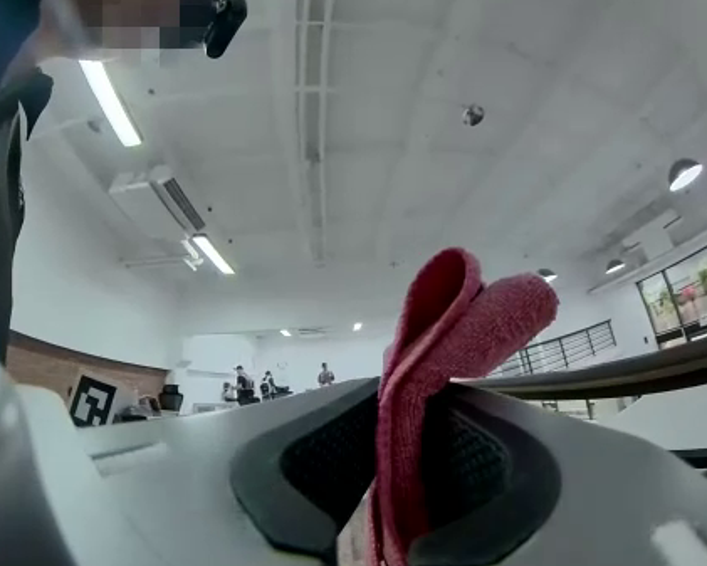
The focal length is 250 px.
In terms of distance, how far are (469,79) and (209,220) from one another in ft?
12.418

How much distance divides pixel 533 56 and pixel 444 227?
2996 millimetres

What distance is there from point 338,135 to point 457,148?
4.800 feet

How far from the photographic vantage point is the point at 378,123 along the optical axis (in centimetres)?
242.0

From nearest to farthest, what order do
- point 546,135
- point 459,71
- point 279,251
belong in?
1. point 459,71
2. point 546,135
3. point 279,251

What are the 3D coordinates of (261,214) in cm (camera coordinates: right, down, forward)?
(-133.2, -95.1, 352.4)

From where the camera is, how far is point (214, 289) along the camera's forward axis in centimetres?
486.9

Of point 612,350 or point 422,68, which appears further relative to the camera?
point 612,350

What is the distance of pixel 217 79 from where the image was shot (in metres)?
1.774

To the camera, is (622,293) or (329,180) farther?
(622,293)

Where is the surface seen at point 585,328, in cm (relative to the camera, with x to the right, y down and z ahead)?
(594.7, 136.6, 490.2)

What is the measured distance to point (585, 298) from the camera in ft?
16.893

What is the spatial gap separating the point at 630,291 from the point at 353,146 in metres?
7.694

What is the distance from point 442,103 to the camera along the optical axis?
2.138m

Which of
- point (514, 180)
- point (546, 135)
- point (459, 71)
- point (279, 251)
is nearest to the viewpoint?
point (459, 71)

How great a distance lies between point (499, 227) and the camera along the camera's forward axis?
420.0 cm

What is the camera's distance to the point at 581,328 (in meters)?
4.953

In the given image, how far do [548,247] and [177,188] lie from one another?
6.846 meters

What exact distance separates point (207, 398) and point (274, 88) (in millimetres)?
5846

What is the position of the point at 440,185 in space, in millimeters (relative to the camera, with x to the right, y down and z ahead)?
(1215, -1393, 3279)

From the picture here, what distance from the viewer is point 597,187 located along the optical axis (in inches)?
115.99

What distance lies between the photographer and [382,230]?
169.43 inches

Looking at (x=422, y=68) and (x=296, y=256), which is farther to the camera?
(x=296, y=256)
